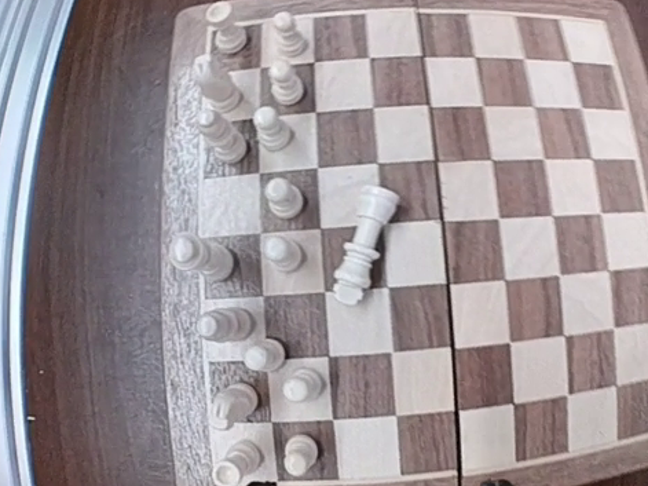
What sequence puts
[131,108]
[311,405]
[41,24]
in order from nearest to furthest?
[311,405] < [131,108] < [41,24]

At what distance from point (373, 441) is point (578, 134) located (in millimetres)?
192

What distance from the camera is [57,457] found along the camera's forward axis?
0.242 meters

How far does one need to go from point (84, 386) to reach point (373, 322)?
178 millimetres

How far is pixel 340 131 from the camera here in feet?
0.759

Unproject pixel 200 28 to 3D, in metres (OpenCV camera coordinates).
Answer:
(-0.075, -0.126, 0.250)

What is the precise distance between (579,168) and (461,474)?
16.9 centimetres

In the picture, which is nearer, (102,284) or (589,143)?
(589,143)

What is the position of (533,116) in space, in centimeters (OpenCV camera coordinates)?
(11.0, -6.9, 22.5)

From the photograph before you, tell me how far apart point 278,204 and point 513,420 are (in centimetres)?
15.3

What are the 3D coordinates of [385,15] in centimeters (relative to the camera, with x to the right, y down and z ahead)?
(3.2, -12.8, 24.1)

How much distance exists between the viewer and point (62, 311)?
25.6 centimetres

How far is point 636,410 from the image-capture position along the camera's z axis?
196 mm

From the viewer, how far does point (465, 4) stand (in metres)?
0.239

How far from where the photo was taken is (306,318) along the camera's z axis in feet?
0.716

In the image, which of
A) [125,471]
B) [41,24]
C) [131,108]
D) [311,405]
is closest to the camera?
[311,405]

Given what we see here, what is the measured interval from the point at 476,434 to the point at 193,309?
15.1 centimetres

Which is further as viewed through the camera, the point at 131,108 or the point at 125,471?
the point at 131,108

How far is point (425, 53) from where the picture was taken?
0.235 metres

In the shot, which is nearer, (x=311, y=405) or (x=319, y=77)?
(x=311, y=405)

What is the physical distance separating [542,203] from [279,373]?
0.155 m

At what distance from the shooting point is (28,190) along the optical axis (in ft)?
0.888

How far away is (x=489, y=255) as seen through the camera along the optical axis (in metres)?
0.215
